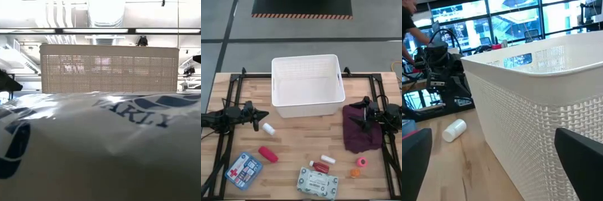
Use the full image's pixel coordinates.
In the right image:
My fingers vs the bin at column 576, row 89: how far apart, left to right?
For the fingers to line up with the bin at column 576, row 89, the hand should shift 0.056 meters to the right.
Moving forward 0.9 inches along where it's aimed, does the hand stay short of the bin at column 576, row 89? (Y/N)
Y.
